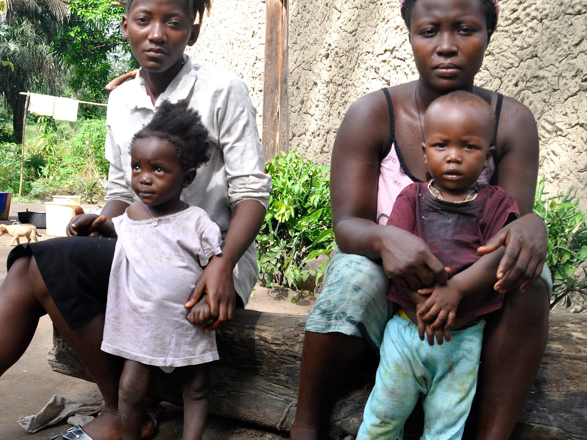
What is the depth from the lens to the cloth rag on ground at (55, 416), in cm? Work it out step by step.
Opposite edges: (17, 419), (104, 404)
True span across the line of sight ≈ 33.1 cm
Span in the image = √((104 − 17)² + (419 − 404)²) = 88 px
Focal length ≈ 640 px
Distance = focal length × true span ÷ span in the image = 640 × 33.1 ÷ 88 = 240.7 cm
